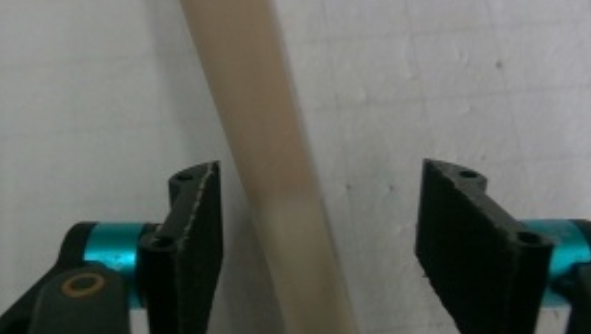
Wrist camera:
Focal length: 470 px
<question>How much distance separates the camera from the spot at (44, 209), in millimeters? Leave out the unit.</question>
<answer>117</answer>
<question>depth of the spot at (392, 66)
(Unit: millimeters) Leave out the unit.</question>
<answer>132</answer>
<question>What distance is the spot at (9, 215) from the camera at, in millimeters? Leave out the unit.</question>
<answer>116</answer>
<question>how far away is the spot at (308, 326) from the camera in this shot
(Unit: millimeters) Leave out the unit.</question>
<answer>114</answer>
